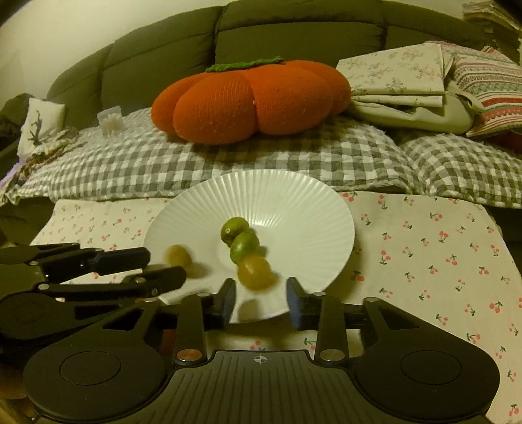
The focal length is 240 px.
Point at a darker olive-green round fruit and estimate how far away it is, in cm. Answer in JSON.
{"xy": [236, 224], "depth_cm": 25.7}
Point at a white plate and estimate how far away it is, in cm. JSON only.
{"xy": [303, 222], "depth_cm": 25.8}
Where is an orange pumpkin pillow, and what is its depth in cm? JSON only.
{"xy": [222, 105], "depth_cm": 29.4}
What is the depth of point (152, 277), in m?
0.151
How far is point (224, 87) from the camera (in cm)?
30.0
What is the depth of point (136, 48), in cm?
72.5
